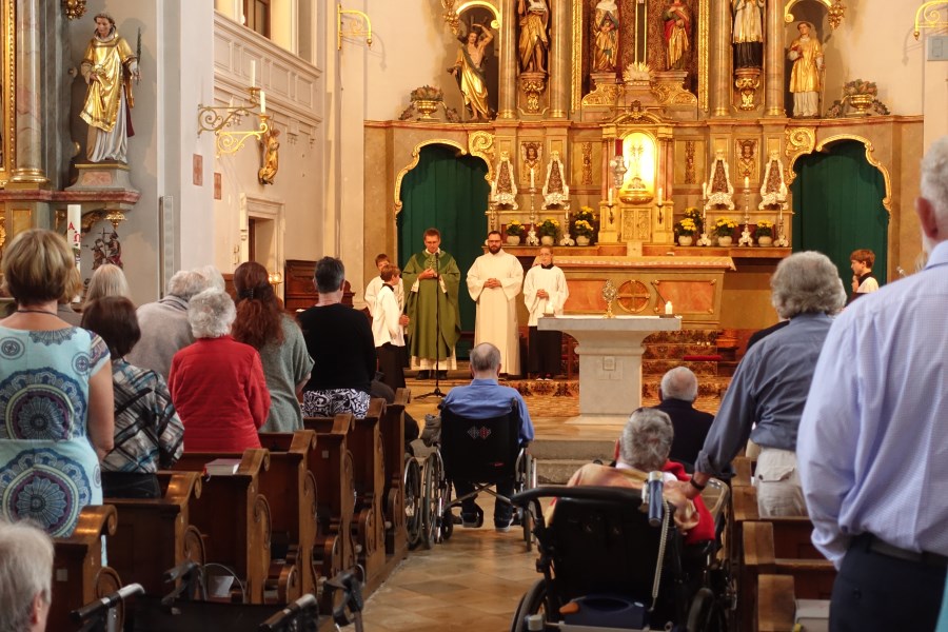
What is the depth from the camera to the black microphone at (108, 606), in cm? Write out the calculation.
Opposite edges: (76, 622), (144, 588)
True size parallel to the image plane ≈ 17.0 cm
Apparent size = √((144 − 76)² + (622 − 588)²) = 76 px
Focal length ≈ 1320 px
Depth = focal length × true size / apparent size = 1320 × 17.0 / 76 = 295.3 cm
